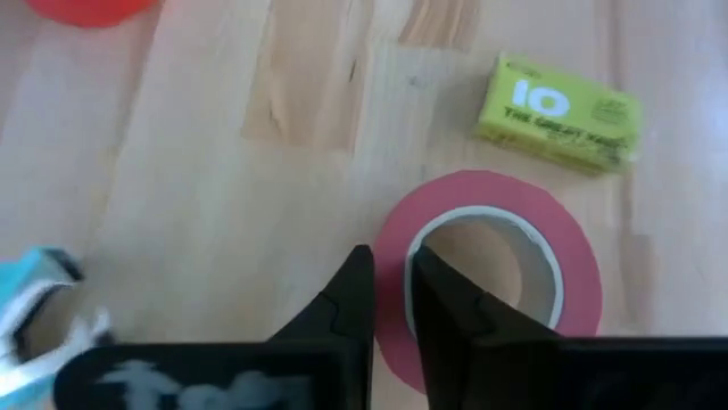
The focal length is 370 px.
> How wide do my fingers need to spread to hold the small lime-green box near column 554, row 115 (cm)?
3.1 centimetres
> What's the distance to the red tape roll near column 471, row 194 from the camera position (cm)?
10.3 centimetres
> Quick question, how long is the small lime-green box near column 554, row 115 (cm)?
5.2 centimetres
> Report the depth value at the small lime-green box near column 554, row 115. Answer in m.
0.126 metres
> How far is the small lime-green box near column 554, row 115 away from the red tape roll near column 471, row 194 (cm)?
5.1 centimetres
